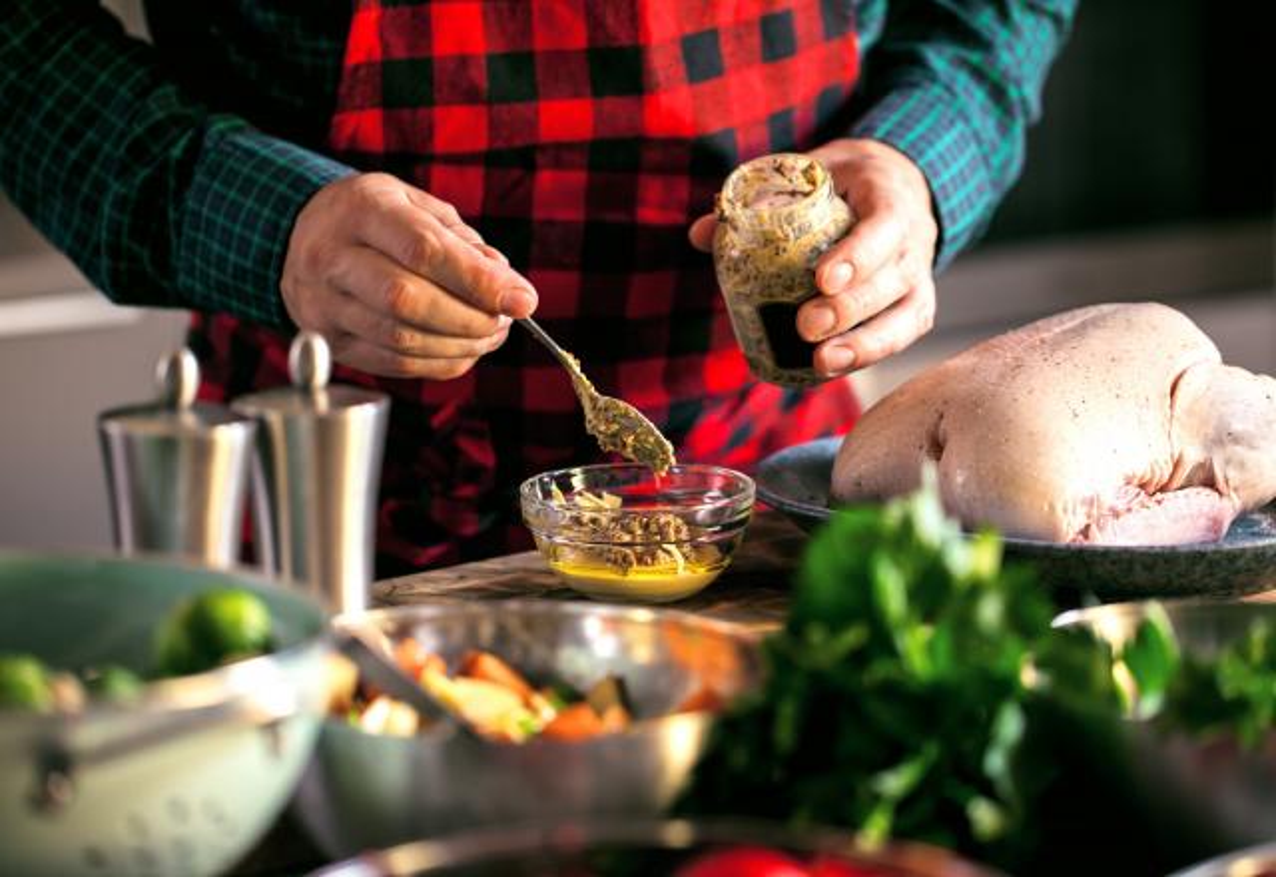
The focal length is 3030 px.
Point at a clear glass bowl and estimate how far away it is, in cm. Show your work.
Position in the image: (638, 527)
Edge pixels: (529, 527), (744, 527)
Apparent span = 744 - 529 = 215 px
Actual span ~ 10.8 cm
Distance = focal length * actual span / apparent span = 3030 * 10.8 / 215 = 152.2 cm
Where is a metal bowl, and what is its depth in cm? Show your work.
Position in the image: (537, 768)
Edge pixels: (298, 800), (756, 652)
Apparent span = sqrt((756 - 298)**2 + (800 - 652)**2) = 481 px
Actual span ~ 18.5 cm
Distance = focal length * actual span / apparent span = 3030 * 18.5 / 481 = 116.5 cm
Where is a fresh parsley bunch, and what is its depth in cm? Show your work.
Position in the image: (908, 690)
Edge pixels: (680, 806), (1087, 638)
Apparent span = sqrt((1087 - 680)**2 + (806 - 638)**2) = 440 px
Actual span ~ 16.7 cm
Distance = focal length * actual span / apparent span = 3030 * 16.7 / 440 = 115.0 cm
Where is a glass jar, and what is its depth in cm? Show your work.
Position in the image: (776, 258)
Edge pixels: (768, 381), (780, 154)
Apparent span = sqrt((780 - 768)**2 + (381 - 154)**2) = 227 px
Actual span ~ 12.2 cm
Distance = focal length * actual span / apparent span = 3030 * 12.2 / 227 = 162.8 cm
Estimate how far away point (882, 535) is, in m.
1.16
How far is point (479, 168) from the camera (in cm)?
177.9
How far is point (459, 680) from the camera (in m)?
1.25
